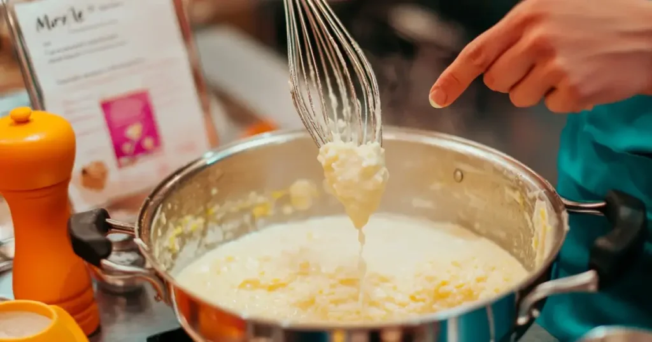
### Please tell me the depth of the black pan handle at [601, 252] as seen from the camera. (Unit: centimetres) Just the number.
60.4

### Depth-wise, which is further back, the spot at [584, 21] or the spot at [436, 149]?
spot at [436, 149]

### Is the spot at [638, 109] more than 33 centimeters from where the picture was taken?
yes

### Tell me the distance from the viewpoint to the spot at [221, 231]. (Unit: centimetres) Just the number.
85.2

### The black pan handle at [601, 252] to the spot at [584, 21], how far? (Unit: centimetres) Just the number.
14.9

